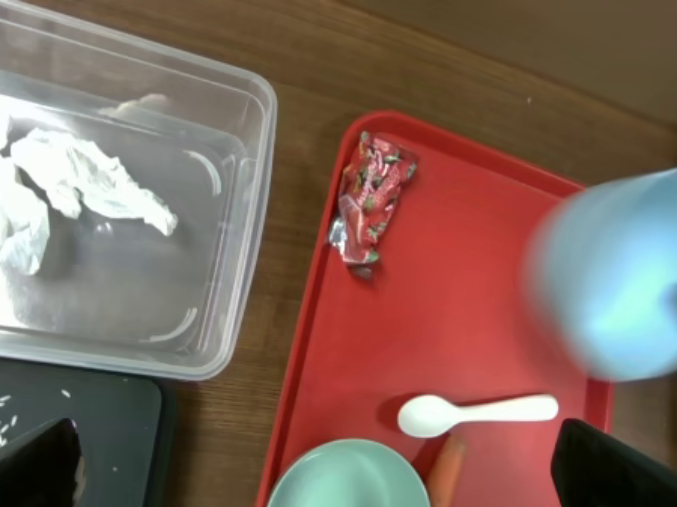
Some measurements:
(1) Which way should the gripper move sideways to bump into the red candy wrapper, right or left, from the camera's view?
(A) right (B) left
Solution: A
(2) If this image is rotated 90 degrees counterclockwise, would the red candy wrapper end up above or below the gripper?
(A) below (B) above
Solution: B
